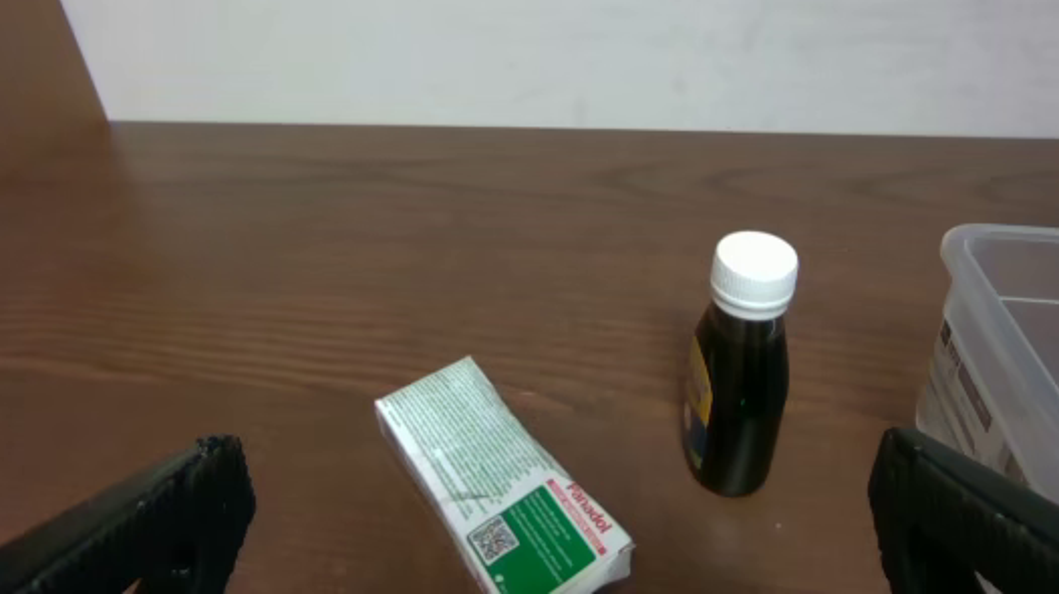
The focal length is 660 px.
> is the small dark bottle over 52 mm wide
no
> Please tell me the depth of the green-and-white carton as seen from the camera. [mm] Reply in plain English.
228 mm.
